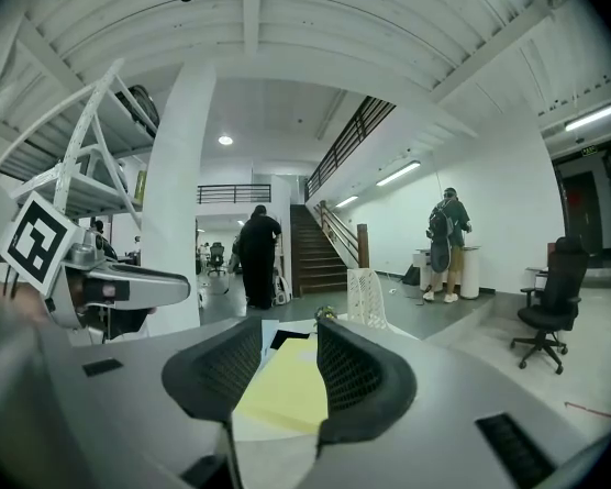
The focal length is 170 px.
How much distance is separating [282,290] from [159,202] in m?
2.06

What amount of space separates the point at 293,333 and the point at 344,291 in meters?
2.44

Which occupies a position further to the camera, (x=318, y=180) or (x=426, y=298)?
(x=318, y=180)

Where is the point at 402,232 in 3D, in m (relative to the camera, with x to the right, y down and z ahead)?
(2.233, -0.261, 3.578)

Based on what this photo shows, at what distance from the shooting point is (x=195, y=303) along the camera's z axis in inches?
33.80

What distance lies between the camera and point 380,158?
9.398ft

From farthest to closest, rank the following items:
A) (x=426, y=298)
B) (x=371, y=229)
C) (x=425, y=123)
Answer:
(x=371, y=229), (x=426, y=298), (x=425, y=123)

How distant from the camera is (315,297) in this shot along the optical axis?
2761 mm

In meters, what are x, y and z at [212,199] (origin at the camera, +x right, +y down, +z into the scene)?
(-3.786, -1.842, 6.060)

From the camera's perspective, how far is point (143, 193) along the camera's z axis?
68.5cm

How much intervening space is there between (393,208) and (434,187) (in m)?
1.18

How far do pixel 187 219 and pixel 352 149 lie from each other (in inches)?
140.84

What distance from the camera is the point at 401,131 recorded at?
2.04m

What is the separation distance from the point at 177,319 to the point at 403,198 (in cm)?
425.3

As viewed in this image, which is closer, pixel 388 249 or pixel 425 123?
pixel 425 123

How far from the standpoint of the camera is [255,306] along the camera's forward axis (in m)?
2.31

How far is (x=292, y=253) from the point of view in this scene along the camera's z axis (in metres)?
2.78

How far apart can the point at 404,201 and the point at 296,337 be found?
3828 mm

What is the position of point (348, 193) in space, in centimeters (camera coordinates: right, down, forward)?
(133.8, -153.0, 491.1)

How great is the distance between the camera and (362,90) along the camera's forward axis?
1215 mm

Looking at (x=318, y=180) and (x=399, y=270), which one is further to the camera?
(x=318, y=180)

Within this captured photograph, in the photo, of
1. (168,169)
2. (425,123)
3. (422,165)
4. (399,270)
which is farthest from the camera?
(399,270)

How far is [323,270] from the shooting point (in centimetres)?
343.1
